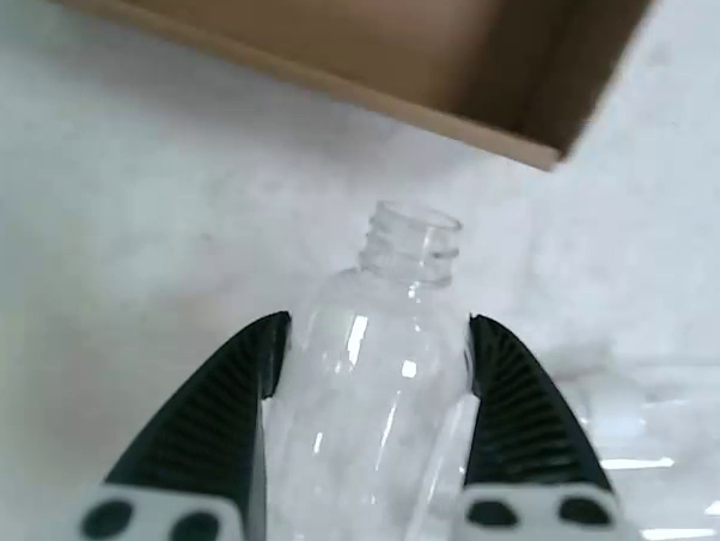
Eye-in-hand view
Query: What's the as-the-crow-flies distance from the uncapped bottle at pixel 365,394 to the spot at pixel 580,285, in inches?
Result: 3.4 inches.
Query: In terms of distance from the camera, by what margin does the spot at pixel 434,189 exceed the uncapped bottle at pixel 365,394, in inches?
Result: 1.3 inches.
Query: Which is farther out, the spot at pixel 128,437 or the spot at pixel 418,314?
Result: The spot at pixel 128,437.
